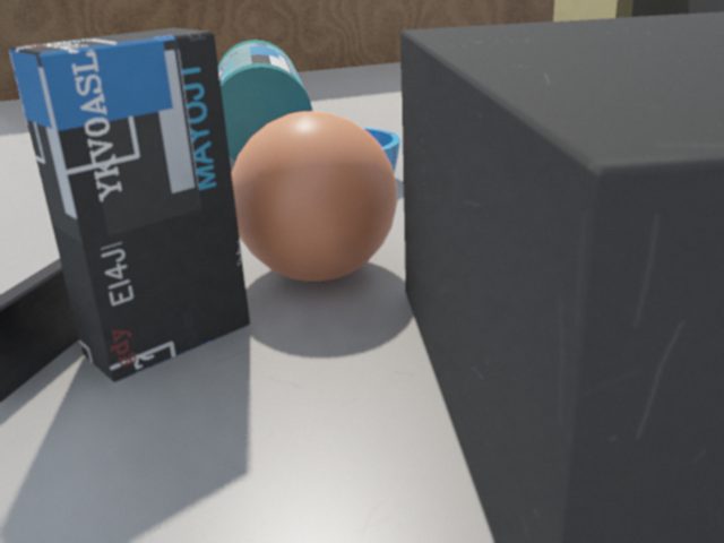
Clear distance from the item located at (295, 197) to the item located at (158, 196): 13 millimeters
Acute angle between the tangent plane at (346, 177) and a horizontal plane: 64°
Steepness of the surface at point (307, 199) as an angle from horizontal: 75°
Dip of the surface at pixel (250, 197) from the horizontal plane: 77°
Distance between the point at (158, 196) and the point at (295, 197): 50 millimeters
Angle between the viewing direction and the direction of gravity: 65°
